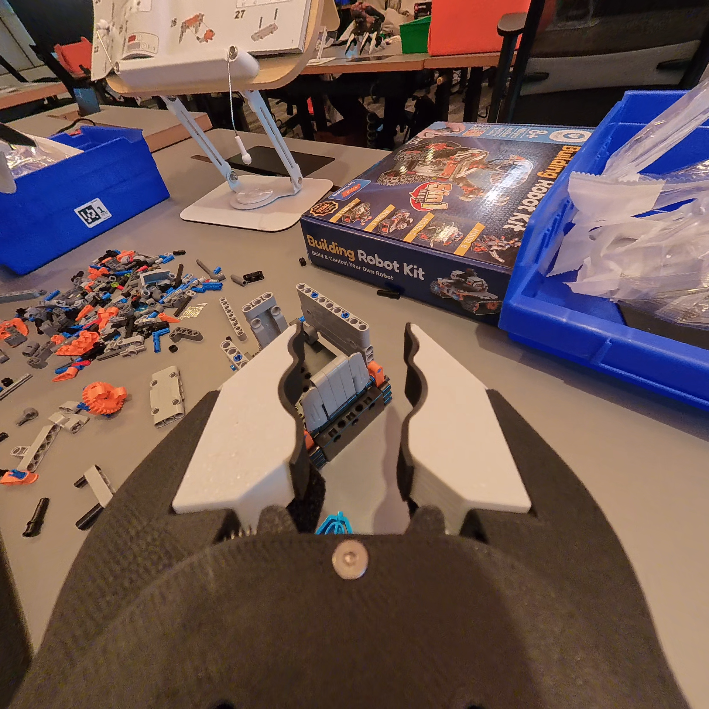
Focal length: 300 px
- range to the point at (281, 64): 303 millimetres
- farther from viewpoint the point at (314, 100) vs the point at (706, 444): the point at (314, 100)
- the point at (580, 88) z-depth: 899 millimetres
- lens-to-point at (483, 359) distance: 244 millimetres
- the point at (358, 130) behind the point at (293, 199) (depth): 1725 millimetres
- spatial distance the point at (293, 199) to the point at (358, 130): 2234 millimetres
